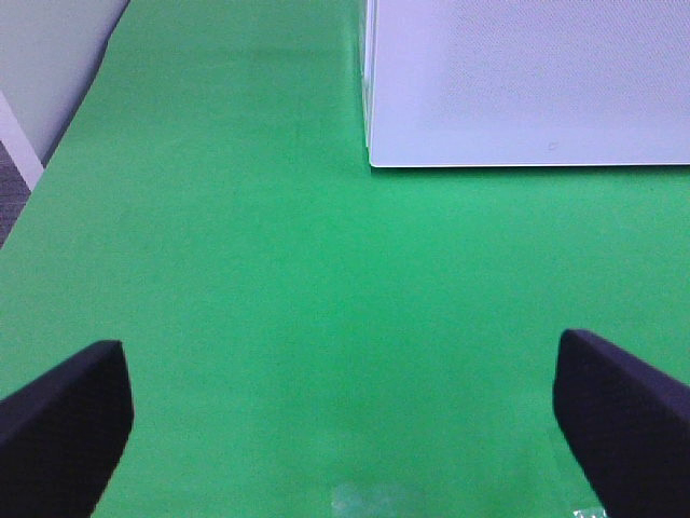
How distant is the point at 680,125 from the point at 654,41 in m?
0.099

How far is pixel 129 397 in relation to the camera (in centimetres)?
11.9

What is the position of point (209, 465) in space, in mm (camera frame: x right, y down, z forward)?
(-88, 152, 354)

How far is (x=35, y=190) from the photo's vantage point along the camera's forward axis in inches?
21.05

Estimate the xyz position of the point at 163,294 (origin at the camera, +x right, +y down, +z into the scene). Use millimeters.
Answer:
(-151, 49, 447)

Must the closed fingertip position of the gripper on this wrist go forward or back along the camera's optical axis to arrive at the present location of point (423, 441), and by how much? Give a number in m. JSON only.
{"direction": "forward", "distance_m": 0.240}

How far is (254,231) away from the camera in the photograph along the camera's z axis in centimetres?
49.1

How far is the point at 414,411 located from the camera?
37.5cm

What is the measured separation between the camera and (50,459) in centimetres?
9.0

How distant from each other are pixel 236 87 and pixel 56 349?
1.196ft

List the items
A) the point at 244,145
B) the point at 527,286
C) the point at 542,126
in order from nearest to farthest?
the point at 527,286
the point at 542,126
the point at 244,145

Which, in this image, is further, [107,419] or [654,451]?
[107,419]

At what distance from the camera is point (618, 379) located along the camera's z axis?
9.7 centimetres

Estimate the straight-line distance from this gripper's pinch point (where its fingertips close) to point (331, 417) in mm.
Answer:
271

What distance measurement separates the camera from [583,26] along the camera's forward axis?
43.3cm

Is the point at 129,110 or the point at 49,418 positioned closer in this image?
the point at 49,418

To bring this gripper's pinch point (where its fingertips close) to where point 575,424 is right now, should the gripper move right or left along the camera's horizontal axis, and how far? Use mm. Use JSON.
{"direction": "right", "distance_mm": 49}

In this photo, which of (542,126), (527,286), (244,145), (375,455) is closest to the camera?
(375,455)

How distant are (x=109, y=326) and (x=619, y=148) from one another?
1.597 feet

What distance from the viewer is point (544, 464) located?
1.146ft

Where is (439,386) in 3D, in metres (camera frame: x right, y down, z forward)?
(0.070, 0.109, 0.386)

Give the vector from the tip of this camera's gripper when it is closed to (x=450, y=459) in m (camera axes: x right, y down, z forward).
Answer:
(0.070, 0.115, 0.232)

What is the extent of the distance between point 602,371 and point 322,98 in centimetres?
56.1

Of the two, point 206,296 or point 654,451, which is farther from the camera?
point 206,296

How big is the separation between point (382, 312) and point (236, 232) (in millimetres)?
158

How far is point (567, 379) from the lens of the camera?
0.383ft

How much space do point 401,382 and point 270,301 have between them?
12.6 centimetres
